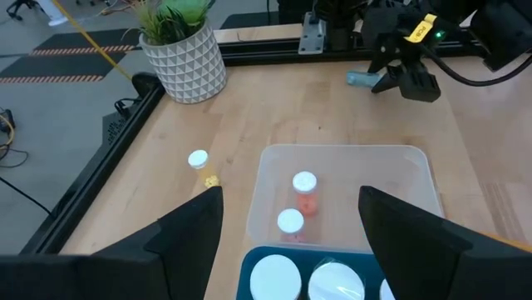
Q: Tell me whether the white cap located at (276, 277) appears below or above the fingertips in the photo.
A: below
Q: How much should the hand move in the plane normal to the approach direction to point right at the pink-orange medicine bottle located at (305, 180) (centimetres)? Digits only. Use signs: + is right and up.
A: [3.0, -7.5]
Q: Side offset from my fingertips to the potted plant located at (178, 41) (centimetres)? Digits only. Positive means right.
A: -16.2
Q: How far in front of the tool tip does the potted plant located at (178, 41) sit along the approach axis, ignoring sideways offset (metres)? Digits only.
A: 0.387
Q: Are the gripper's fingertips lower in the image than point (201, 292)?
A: no
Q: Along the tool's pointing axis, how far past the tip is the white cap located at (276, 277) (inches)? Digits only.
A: 3.3
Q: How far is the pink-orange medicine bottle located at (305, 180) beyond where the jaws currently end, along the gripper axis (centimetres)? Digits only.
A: 17.3
